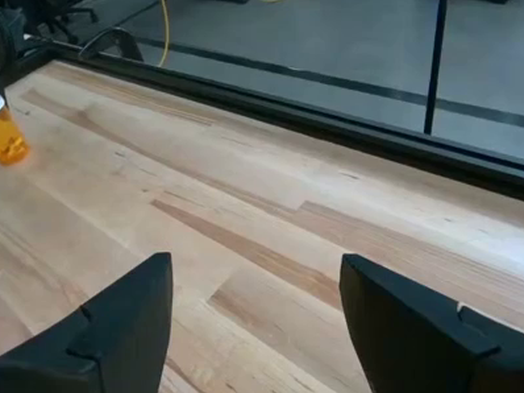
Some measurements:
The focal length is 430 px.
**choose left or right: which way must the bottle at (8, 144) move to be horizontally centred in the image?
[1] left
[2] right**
2

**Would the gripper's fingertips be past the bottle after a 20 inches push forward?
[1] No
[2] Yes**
2

